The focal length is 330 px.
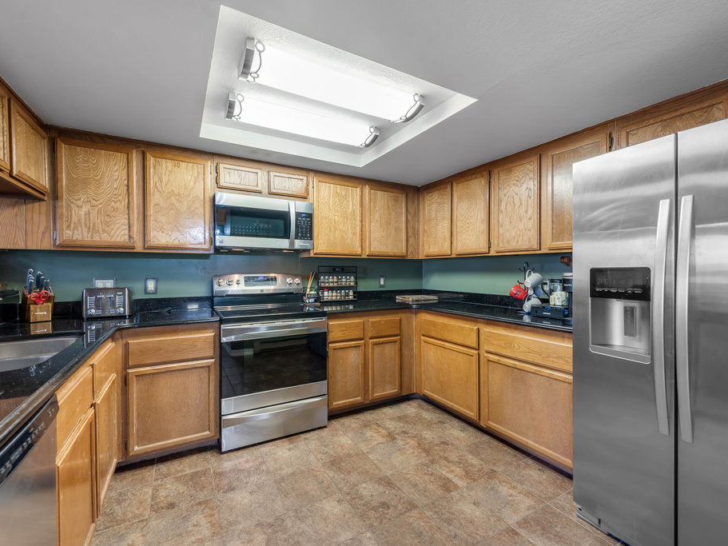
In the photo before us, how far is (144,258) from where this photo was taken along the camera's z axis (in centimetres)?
259

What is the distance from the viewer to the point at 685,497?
4.20ft

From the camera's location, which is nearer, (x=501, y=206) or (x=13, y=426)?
(x=13, y=426)

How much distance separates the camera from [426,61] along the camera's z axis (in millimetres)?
1460

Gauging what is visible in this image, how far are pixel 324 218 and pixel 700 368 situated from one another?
8.38 ft

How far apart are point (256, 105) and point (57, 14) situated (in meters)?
0.90

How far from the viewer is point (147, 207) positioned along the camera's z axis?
93.0 inches

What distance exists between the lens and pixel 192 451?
2.26 meters

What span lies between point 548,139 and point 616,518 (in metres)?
2.19

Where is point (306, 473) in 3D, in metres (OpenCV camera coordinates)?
(-0.35, 1.22, 2.01)

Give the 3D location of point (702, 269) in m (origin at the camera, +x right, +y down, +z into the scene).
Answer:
(1.26, -0.01, 1.24)

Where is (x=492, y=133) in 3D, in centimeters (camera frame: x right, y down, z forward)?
(85, -92, 219)

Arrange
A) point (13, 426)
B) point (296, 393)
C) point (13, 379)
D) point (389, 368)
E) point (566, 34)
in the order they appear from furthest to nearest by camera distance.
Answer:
1. point (389, 368)
2. point (296, 393)
3. point (566, 34)
4. point (13, 379)
5. point (13, 426)

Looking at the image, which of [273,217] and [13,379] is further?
[273,217]

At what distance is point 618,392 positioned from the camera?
4.89 feet

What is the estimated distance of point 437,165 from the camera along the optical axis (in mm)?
2861

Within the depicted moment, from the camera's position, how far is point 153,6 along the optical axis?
116 cm

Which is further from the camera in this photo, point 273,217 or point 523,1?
point 273,217

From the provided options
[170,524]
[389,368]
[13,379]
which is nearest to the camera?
[13,379]

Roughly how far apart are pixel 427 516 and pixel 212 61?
2460 mm

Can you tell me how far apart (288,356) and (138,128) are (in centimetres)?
183

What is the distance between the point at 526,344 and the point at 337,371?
1440 millimetres

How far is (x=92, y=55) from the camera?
1.42m
